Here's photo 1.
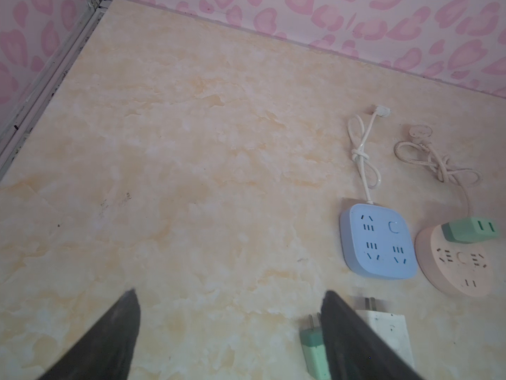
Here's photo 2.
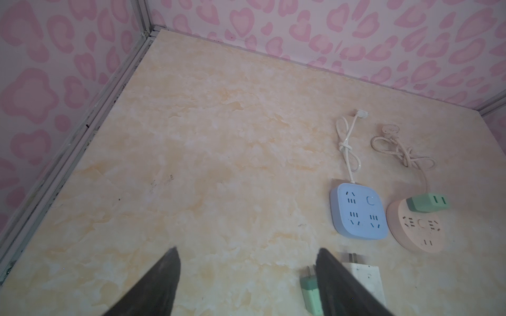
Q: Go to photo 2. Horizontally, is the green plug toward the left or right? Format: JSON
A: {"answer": "right"}
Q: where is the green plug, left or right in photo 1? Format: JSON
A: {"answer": "right"}
